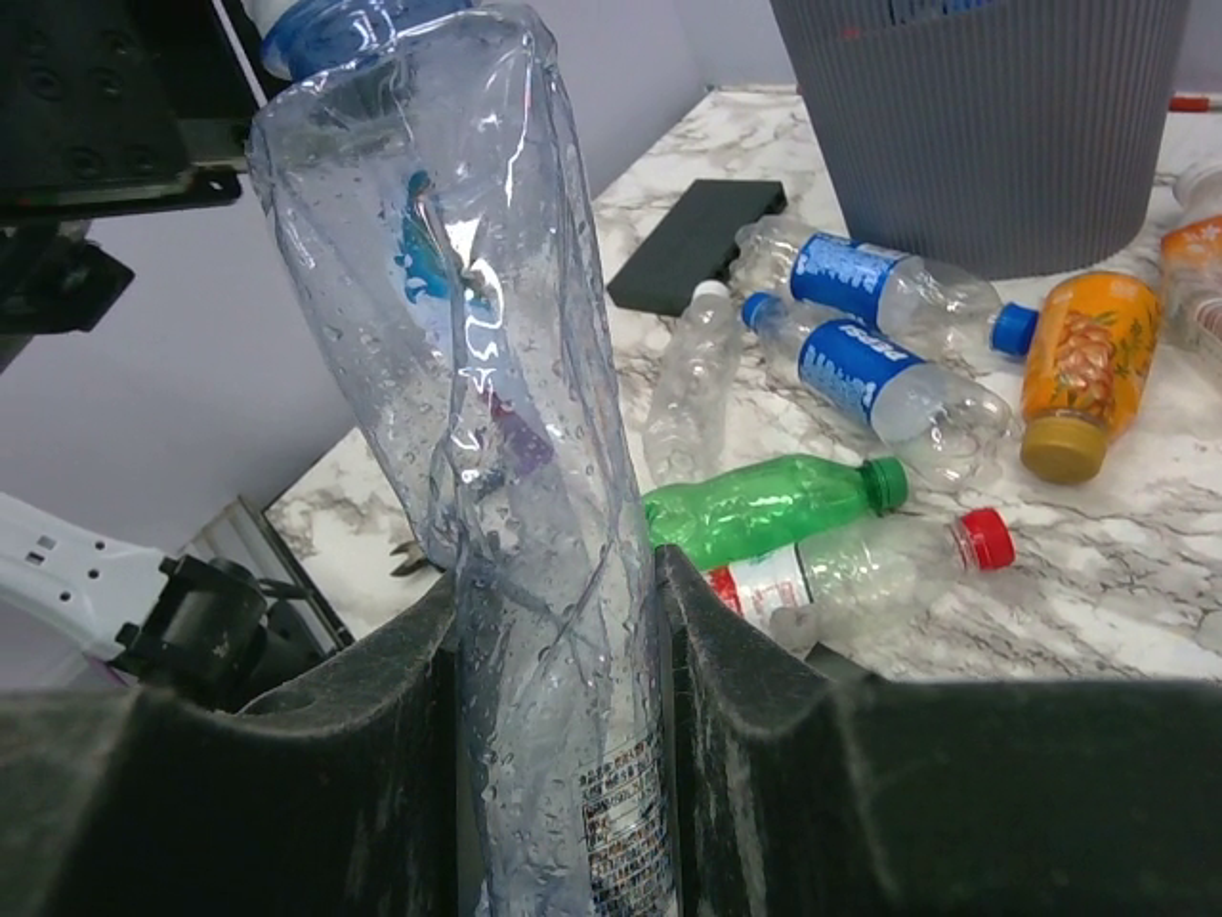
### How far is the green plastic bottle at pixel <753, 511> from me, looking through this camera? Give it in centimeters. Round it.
About 44 cm.

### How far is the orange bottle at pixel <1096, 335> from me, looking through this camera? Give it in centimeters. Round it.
About 40 cm.

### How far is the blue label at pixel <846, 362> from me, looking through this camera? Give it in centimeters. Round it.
About 47 cm.

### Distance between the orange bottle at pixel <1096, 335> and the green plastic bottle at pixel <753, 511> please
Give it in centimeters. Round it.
Approximately 21 cm.

